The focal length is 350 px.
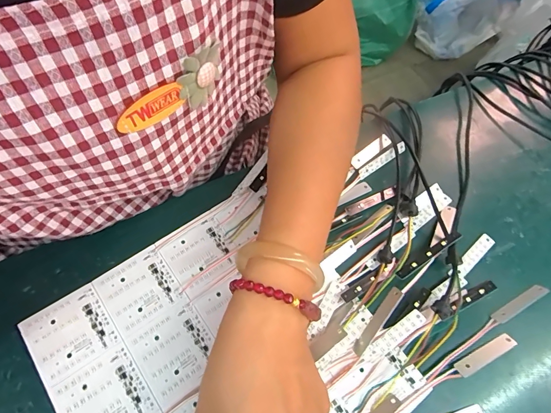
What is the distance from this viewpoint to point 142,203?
30.4 centimetres

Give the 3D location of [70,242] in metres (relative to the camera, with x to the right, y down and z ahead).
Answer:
(-0.176, 0.031, 0.303)

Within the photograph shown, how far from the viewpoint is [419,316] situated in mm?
279

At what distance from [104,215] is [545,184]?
0.427 meters

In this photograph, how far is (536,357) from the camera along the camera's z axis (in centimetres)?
28.5

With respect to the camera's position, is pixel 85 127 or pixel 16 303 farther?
pixel 16 303

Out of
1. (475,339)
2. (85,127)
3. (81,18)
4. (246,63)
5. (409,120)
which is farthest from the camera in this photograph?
(409,120)

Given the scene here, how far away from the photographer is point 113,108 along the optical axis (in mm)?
185

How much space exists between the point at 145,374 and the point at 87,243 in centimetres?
12.1

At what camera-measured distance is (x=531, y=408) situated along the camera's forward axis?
0.268m

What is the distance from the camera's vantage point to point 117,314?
28.0 centimetres

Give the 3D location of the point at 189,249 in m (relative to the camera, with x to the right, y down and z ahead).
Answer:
(-0.076, 0.038, 0.308)

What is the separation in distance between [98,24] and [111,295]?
0.207m

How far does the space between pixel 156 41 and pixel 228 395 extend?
190 mm

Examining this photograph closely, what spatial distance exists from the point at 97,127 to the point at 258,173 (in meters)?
0.162

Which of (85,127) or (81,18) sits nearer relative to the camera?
(81,18)

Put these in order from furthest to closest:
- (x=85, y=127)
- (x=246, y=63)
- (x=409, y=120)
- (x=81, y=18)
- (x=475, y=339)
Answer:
(x=409, y=120) > (x=475, y=339) > (x=246, y=63) > (x=85, y=127) > (x=81, y=18)

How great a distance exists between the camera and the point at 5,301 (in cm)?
27.6

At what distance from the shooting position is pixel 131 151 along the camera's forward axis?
20.7cm

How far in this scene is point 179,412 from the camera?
0.253 metres

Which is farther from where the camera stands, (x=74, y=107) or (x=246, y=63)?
(x=246, y=63)

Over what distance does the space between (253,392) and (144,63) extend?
184 mm

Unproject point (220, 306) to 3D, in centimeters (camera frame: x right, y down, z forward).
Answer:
(-4.5, 8.2, 28.7)
